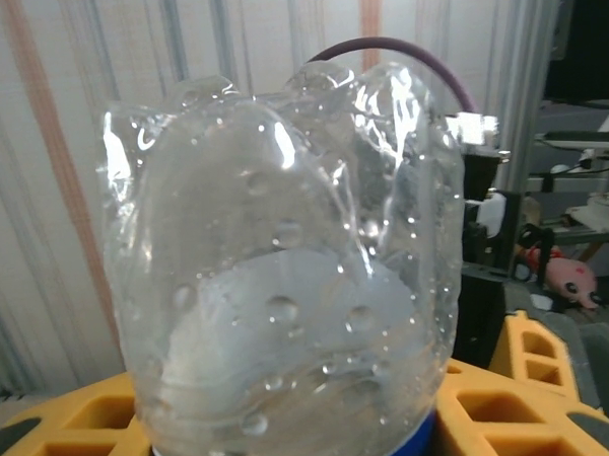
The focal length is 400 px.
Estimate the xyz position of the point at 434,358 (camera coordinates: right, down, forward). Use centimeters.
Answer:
(2.1, 2.1, 6.5)

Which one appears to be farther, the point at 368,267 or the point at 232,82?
the point at 232,82

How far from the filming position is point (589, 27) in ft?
2.436

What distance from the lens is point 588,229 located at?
116.4 centimetres

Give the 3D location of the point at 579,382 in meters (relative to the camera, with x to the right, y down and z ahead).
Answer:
(0.089, 0.050, 0.130)

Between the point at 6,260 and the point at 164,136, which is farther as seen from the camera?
the point at 6,260

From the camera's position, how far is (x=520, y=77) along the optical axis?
0.642m

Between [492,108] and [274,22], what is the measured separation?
1.278 ft

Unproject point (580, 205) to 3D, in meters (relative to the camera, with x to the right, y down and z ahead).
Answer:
(0.842, -0.070, 1.218)

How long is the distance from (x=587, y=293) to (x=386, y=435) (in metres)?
1.047

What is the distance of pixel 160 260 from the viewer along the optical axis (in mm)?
62

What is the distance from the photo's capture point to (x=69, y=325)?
0.778 metres

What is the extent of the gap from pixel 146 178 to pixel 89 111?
659 mm

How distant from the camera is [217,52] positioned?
0.601m

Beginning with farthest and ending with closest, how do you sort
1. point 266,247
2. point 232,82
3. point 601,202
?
point 601,202 > point 232,82 > point 266,247

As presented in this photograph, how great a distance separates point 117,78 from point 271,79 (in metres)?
0.240

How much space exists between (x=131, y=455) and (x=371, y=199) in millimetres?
52

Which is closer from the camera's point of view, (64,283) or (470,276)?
(470,276)

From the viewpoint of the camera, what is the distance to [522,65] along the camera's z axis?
0.635 m

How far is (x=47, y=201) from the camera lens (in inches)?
26.40

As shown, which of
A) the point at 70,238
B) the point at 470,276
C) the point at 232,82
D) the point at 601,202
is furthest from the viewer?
the point at 601,202

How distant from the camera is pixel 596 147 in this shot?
2.836 feet

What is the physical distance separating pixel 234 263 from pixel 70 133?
2.286 feet
